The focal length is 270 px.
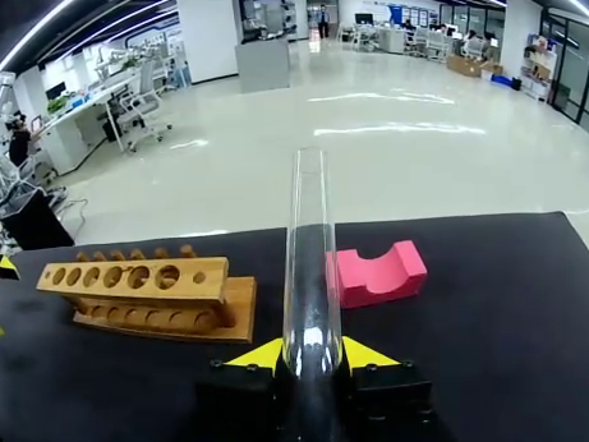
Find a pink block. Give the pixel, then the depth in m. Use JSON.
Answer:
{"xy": [378, 275], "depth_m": 0.236}

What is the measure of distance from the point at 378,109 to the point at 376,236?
9.305 feet

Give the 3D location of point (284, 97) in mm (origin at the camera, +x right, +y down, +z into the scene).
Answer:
(-156, -1557, 3164)

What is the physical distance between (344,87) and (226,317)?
368.2 centimetres

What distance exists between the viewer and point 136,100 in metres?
2.54

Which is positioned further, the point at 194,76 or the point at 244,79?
the point at 194,76

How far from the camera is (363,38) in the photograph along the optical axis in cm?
524.6

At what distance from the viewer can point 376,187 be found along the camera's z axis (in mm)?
1717

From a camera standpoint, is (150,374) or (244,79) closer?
(150,374)

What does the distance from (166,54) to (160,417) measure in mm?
5765

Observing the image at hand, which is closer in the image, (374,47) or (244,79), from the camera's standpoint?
(244,79)

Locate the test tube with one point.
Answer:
(309, 266)

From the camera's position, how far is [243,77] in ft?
11.04

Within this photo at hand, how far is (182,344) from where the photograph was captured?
226 mm

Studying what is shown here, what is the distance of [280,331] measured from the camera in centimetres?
23.0

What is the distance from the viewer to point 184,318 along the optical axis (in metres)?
0.23

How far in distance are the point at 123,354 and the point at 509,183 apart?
2.44 metres

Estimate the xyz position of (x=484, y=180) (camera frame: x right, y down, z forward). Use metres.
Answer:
(1.453, -0.346, 1.700)

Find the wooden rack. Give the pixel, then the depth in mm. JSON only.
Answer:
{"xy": [147, 294], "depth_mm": 173}

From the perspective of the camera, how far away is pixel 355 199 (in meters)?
1.64
